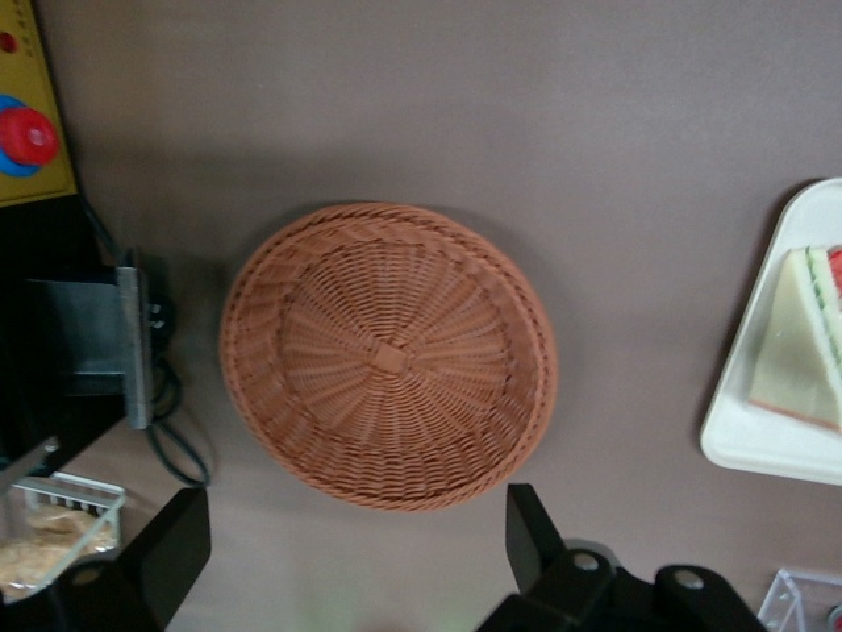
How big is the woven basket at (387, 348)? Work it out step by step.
Physical size ≈ 28.7 cm
Edge pixels: (236, 280), (542, 433)
Size in pixels = √((542 - 236)² + (433 - 280)²) = 342 px
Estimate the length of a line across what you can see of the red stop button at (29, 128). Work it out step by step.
Physical size ≈ 4.1 cm
Edge pixels: (29, 108), (29, 165)
Size in pixels = 165 - 108 = 57 px
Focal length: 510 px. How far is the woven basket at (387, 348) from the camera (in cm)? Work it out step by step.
Depth = focal length × physical size / size in pixels = 510 × 28.7 / 342 = 42.8 cm
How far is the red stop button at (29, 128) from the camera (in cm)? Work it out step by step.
Depth = focal length × physical size / size in pixels = 510 × 4.1 / 57 = 36.7 cm
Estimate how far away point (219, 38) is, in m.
0.404
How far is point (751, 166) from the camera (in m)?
0.390
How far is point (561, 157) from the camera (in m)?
0.405
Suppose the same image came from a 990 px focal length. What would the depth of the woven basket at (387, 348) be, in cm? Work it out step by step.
Depth = focal length × physical size / size in pixels = 990 × 28.7 / 342 = 83.1 cm
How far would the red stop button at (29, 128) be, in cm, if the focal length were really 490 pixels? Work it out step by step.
Depth = focal length × physical size / size in pixels = 490 × 4.1 / 57 = 35.2 cm
